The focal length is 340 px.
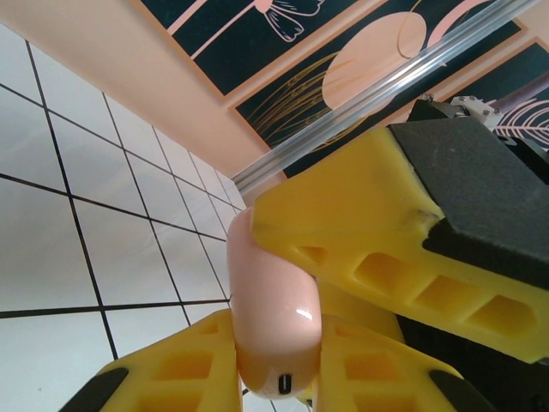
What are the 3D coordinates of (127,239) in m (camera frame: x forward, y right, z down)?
(0.315, -0.136, 0.029)

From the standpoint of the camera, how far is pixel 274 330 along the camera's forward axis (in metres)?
0.071

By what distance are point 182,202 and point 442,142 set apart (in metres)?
0.425

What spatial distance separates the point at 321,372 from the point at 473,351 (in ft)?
0.245

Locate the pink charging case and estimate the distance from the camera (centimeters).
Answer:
(274, 326), 7.1 centimeters

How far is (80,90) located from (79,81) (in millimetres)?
20

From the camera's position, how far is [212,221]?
0.535 meters

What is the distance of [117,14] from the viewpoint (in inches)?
15.80

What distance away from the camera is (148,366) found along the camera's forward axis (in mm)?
66

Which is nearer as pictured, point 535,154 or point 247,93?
point 535,154

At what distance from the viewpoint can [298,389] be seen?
0.253 feet

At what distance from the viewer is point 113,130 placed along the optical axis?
411mm

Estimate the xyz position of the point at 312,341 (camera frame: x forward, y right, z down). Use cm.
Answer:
(7.3, 0.9, 2.9)

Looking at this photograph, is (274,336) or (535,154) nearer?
(274,336)

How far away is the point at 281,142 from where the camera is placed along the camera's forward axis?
0.825 metres

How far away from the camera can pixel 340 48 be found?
635 mm

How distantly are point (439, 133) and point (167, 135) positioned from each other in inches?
23.15

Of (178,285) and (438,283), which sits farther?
(178,285)
